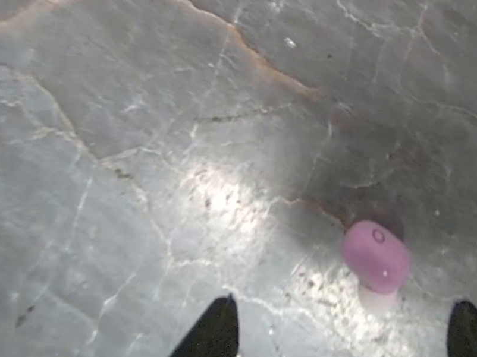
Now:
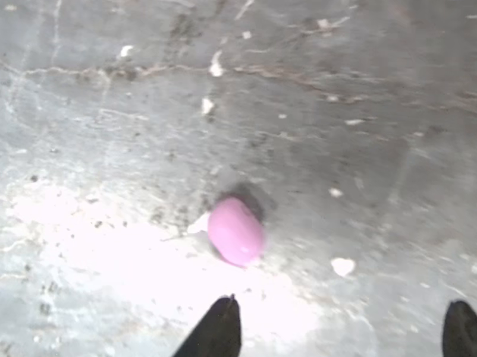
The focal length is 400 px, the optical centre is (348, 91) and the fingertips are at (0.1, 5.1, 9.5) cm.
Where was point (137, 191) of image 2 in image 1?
out of view
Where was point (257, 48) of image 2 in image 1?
out of view
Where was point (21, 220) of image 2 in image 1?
[464, 276]
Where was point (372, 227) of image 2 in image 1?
out of view
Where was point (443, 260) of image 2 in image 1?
out of view
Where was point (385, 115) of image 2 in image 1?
out of view
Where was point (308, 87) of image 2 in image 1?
out of view
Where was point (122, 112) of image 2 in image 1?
out of view
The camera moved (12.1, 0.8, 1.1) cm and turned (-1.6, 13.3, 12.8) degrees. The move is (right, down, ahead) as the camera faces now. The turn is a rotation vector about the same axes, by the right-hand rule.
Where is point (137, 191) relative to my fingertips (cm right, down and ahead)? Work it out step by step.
Same point in image 1: out of view, so can't triangulate
Estimated depth ≈ 13.3 cm
Right of the camera ≈ -7.0 cm
Down from the camera ≈ 3.1 cm
From the fingertips = (right, down, depth) - fingertips = (-7.0, 3.1, 13.3) - (0.1, 5.1, 9.5) = (-7.1, -2.0, 3.8) cm
Between the fingers? no
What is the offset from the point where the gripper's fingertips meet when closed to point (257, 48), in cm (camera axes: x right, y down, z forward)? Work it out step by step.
Same point in image 1: out of view, so can't triangulate
Estimated depth ≈ 13.9 cm
Right of the camera = (x - centre x) × depth / focal length = (257 - 348) × 13.9 / 400 = -3.2 cm
Down from the camera = (y - centre y) × depth / focal length = (48 - 91) × 13.9 / 400 = -1.5 cm
From the fingertips = (right, down, depth) - fingertips = (-3.2, -1.5, 13.9) - (0.1, 5.1, 9.5) = (-3.3, -6.6, 4.4) cm
Between the fingers? no
